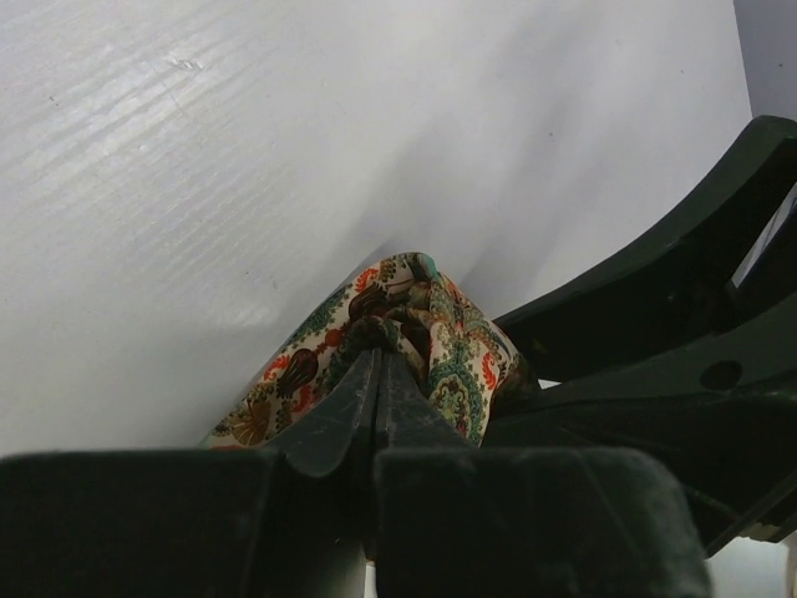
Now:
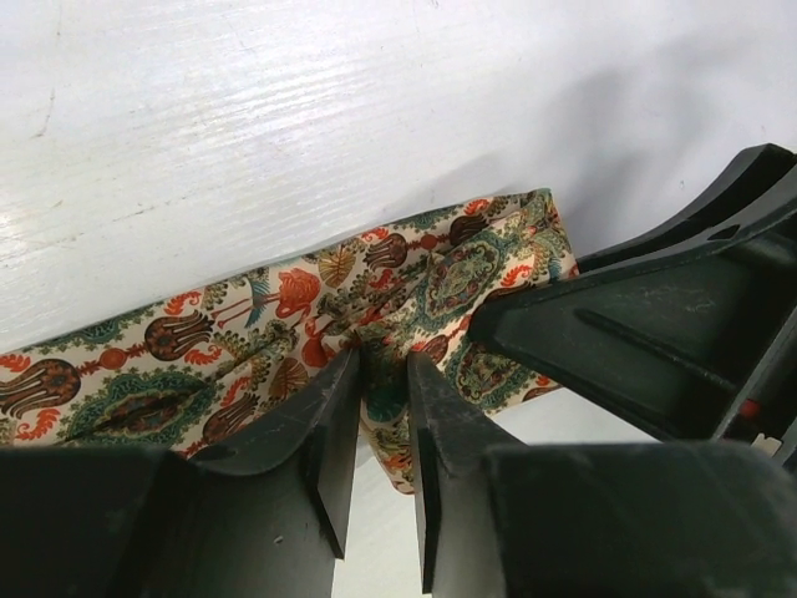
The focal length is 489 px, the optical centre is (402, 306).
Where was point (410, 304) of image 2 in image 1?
moved
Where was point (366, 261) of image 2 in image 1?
moved
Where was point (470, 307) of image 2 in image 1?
moved
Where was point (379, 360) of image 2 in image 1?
moved
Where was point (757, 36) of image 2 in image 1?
out of view
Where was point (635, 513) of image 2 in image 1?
on the gripper
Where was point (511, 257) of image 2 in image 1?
moved
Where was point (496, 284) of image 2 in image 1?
moved
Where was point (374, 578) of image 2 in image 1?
out of view
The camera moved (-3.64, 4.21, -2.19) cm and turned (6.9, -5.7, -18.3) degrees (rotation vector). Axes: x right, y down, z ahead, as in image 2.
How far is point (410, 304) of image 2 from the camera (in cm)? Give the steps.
Match in image 1: it moved, so can't triangulate
Depth: about 14.6 cm
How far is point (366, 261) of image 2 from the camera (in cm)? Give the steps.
Match in image 1: it moved, so can't triangulate
Depth: about 16.6 cm
